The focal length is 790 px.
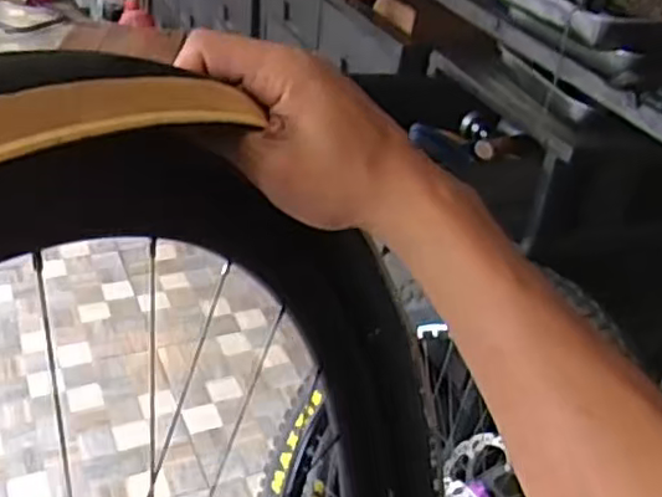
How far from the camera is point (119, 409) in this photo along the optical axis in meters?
1.567

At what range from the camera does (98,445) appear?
57.85 inches

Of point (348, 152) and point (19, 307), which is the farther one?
point (19, 307)

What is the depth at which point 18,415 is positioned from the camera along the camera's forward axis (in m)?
1.513

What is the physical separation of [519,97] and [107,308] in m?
1.096

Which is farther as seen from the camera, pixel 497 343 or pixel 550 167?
pixel 550 167

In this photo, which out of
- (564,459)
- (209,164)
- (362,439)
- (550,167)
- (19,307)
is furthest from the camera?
(19,307)

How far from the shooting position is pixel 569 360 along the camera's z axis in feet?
1.106

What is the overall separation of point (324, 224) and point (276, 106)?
0.195 feet

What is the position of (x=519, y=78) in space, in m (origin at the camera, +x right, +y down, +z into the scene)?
(0.282, -0.253, 1.165)

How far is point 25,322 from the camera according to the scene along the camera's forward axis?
1744mm

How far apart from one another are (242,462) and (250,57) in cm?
129.4

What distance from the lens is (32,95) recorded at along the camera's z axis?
0.872 ft

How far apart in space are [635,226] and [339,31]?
2.112 ft

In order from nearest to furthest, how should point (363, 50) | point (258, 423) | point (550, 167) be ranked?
point (550, 167) < point (363, 50) < point (258, 423)

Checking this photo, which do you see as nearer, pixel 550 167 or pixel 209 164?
pixel 209 164

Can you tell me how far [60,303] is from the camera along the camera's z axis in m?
1.809

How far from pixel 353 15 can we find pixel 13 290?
102.2cm

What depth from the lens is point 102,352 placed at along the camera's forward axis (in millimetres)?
1691

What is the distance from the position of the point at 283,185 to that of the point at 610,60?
68.5 cm

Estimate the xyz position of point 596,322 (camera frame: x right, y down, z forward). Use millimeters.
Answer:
(311, 86, 909)

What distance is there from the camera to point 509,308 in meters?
0.348

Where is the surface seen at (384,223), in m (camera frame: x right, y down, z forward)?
(0.025, -0.012, 0.370)
